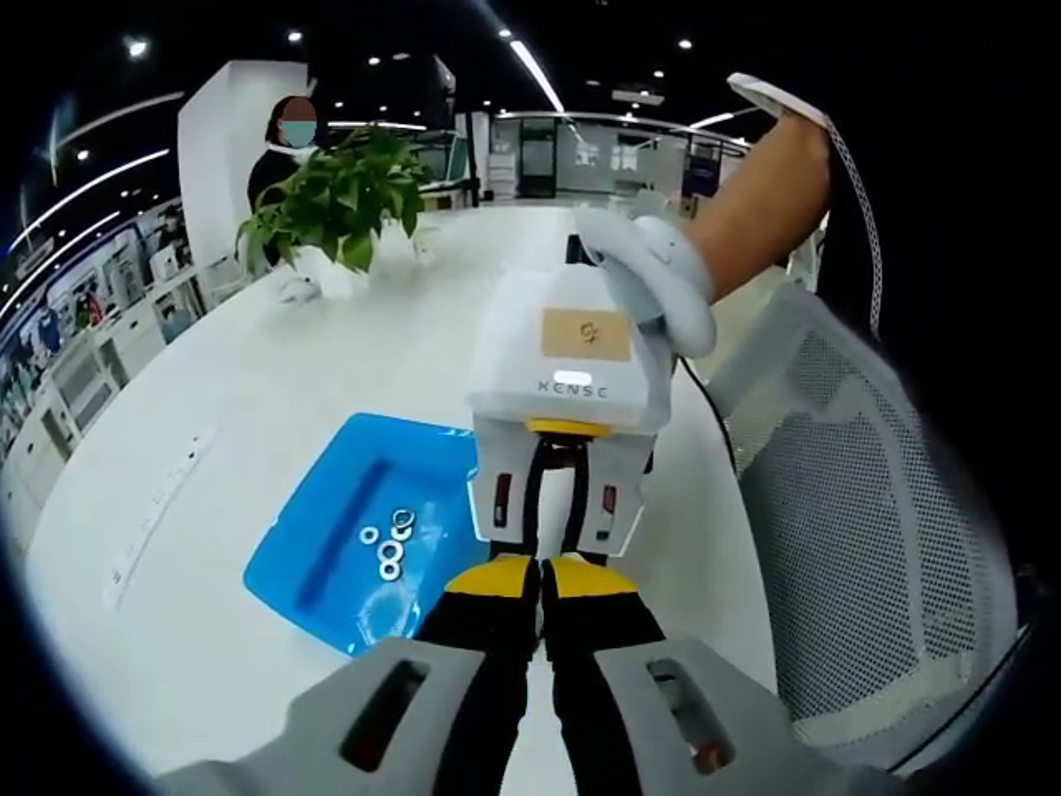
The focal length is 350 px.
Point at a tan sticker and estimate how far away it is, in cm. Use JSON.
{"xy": [586, 334], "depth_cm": 9.8}
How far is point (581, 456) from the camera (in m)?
0.16
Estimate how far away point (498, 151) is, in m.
5.14
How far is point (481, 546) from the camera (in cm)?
22.6
